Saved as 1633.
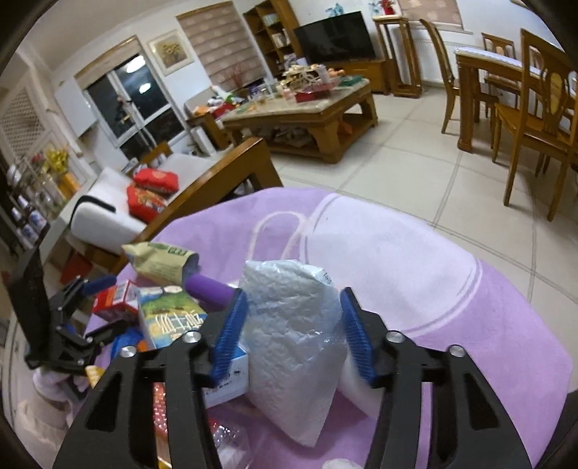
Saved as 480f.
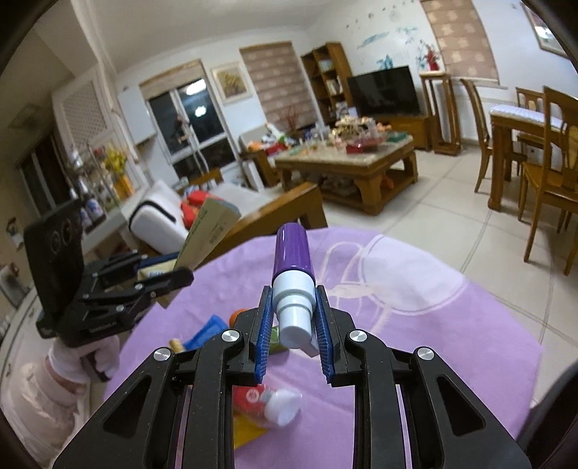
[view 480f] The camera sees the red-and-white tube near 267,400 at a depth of 16.5 centimeters.
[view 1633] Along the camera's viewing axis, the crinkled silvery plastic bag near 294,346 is 10.3 centimeters out.
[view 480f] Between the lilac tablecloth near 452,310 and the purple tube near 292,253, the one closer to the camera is the purple tube.
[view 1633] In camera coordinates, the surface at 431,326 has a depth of 12.3 centimeters.
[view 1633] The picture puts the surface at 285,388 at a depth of 10.2 centimeters.
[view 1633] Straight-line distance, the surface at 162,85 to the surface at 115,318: 366.4 centimeters.
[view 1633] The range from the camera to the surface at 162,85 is 233.0 centimeters.
